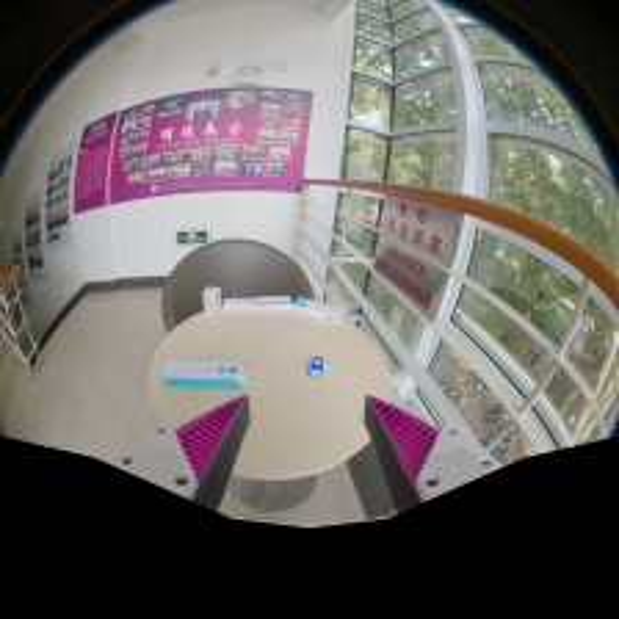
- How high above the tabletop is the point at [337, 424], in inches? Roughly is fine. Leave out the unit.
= 0
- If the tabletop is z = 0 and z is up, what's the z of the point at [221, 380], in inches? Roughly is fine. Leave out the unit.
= 1
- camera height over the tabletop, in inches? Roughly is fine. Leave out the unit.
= 15
